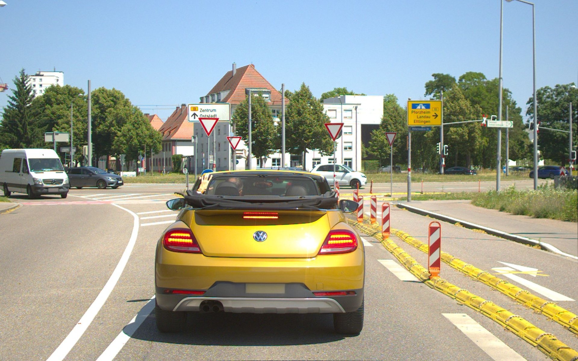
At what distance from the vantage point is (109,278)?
13759 millimetres

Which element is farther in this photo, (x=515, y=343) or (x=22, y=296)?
(x=22, y=296)

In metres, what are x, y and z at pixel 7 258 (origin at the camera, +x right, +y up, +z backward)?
(-4.65, -1.35, -17.13)

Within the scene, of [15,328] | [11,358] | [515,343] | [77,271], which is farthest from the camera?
[77,271]

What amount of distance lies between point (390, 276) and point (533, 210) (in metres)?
16.7

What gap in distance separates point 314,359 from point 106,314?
3148mm

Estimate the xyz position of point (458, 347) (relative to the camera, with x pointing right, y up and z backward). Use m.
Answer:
(1.44, -1.43, -8.68)

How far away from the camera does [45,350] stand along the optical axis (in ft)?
27.6

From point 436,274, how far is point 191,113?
3113 centimetres

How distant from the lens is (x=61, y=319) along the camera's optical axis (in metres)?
10.1

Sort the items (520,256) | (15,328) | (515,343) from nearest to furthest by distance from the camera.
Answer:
1. (515,343)
2. (15,328)
3. (520,256)

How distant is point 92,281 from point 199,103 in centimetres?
3158

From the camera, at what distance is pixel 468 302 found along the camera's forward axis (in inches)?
441

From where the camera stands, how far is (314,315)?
8.07 m

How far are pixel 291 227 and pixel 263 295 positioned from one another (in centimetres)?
59

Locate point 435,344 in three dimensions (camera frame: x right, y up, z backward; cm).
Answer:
(125, -140, -866)

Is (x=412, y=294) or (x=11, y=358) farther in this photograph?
(x=412, y=294)

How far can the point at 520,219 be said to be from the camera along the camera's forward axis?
27208 millimetres

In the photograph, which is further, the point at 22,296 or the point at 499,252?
the point at 499,252

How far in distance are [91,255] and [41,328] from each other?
7641mm

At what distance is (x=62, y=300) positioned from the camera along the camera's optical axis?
11.5 metres

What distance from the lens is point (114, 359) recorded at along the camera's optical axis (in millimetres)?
7949

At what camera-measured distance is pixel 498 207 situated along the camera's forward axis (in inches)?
1339
